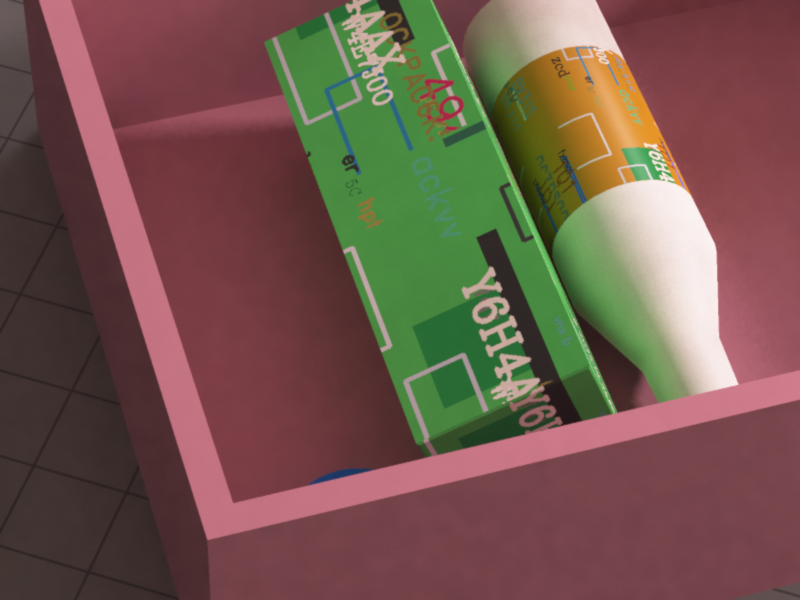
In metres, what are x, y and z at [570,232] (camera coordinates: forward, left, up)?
(1.056, -0.066, 0.026)

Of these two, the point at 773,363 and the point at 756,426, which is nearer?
the point at 756,426

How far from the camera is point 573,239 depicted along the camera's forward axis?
105.4 centimetres

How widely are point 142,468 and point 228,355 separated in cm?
6.6

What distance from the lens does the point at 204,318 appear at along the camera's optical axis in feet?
3.553

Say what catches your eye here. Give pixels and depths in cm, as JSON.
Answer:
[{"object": "box", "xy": [434, 228], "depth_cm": 100.7}]

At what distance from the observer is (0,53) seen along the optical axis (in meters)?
1.176

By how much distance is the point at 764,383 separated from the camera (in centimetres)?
92.2

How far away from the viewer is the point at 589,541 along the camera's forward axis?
94.8cm

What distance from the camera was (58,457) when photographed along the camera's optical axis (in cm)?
104.3

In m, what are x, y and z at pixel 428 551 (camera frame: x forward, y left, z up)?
(0.922, -0.010, -0.085)

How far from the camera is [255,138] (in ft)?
3.754

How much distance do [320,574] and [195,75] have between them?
0.970 ft

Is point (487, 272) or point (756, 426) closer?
point (756, 426)

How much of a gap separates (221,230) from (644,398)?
187 mm

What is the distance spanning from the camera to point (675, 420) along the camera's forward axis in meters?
0.911

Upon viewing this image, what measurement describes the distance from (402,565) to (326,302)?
7.51 inches
